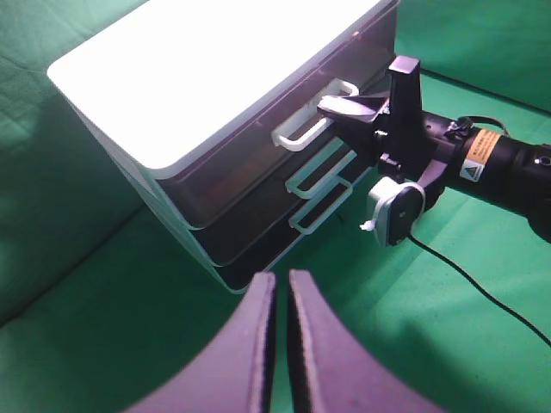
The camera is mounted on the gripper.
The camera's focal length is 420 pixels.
**Question:** Give me the depth of the surface at <473, 109>. Measure in cm.
**Answer:** 72.9

**Question:** In three-dimensional space, how far apart are the surface at <239, 256> and the surface at <99, 33>? Measure in cm.
**Answer:** 32.4

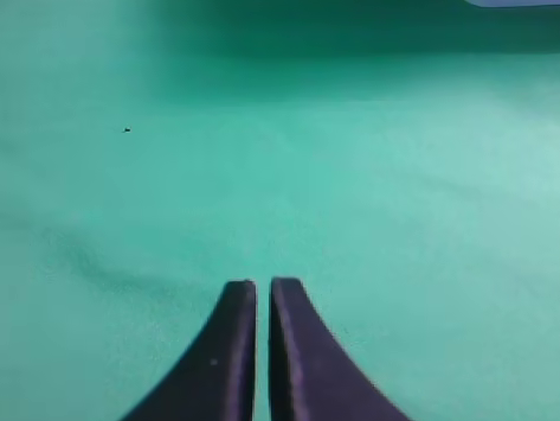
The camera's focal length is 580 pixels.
**Question:** Give me the depth of the surface at <62, 355>. Measure in cm.
**Answer:** 25.5

**Question:** In three-dimensional space, how far apart are the surface at <520, 419> and the surface at <17, 59>? Measure in cm.
**Answer:** 39.9

